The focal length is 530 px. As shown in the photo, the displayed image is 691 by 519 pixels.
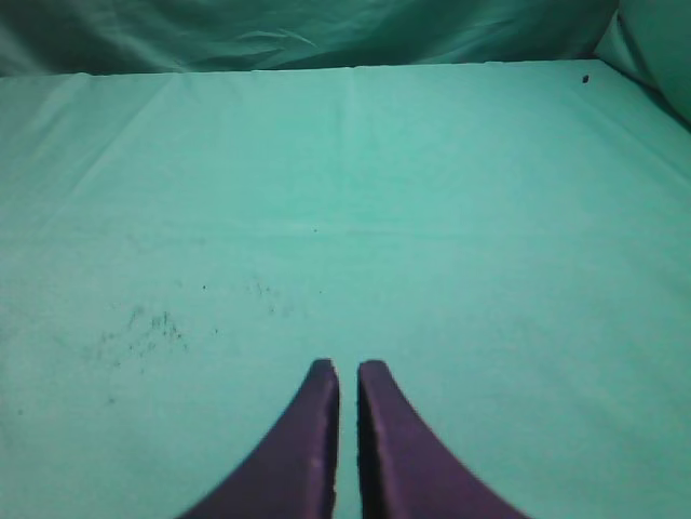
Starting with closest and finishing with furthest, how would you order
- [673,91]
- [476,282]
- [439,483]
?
[439,483] → [476,282] → [673,91]

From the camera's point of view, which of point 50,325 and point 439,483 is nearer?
point 439,483

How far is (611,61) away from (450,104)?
22.8 cm

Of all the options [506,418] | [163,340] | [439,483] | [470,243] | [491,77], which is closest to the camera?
[439,483]

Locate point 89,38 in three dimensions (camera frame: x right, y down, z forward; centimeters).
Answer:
(-35.5, -27.7, 73.4)

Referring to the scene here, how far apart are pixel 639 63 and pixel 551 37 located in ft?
0.411

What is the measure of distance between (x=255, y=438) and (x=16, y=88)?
0.661 meters

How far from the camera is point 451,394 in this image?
11.09 inches

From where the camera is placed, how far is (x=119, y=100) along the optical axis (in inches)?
25.47

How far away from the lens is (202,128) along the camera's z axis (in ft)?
1.859

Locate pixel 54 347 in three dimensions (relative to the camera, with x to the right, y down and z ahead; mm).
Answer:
(-179, 65, 326)

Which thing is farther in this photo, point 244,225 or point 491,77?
point 491,77

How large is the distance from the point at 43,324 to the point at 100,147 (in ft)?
0.843

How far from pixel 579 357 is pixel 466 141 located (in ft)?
0.871

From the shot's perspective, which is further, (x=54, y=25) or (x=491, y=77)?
(x=54, y=25)

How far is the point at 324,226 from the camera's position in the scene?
0.411 metres

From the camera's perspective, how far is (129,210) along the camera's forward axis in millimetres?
446

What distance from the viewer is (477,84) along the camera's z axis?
0.613 metres

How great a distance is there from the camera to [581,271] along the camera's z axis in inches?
13.86

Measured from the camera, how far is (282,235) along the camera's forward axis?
40.6 cm

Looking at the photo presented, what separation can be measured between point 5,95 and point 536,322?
0.704 metres

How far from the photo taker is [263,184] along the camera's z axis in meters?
0.467

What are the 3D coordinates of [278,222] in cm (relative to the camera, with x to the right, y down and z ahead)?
(-5.5, -1.4, 41.9)
